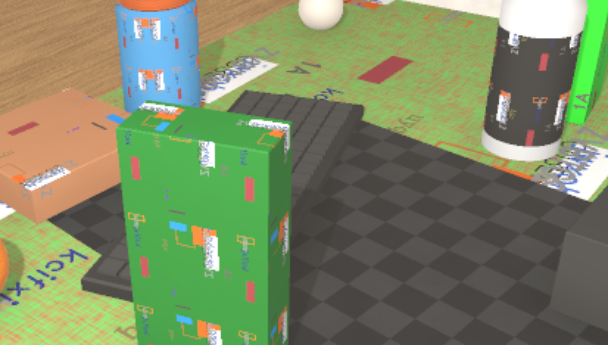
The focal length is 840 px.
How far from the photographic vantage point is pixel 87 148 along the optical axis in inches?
29.21

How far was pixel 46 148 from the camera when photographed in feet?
2.430

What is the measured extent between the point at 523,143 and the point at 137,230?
1.407 ft

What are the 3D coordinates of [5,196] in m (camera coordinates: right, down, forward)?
(-0.263, 0.021, 0.714)

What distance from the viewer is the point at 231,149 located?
44.7 centimetres

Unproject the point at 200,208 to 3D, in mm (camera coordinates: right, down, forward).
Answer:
(-58, 20, 472)

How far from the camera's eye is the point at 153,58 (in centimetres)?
81.2

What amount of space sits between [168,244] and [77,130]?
32.1cm

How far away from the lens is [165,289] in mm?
511

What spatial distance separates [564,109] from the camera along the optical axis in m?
0.798

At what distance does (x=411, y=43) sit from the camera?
3.495 feet

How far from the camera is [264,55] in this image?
103.1 cm

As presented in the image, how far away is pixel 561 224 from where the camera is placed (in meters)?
0.716

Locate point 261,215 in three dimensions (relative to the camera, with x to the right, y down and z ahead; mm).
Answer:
(-24, 24, 461)
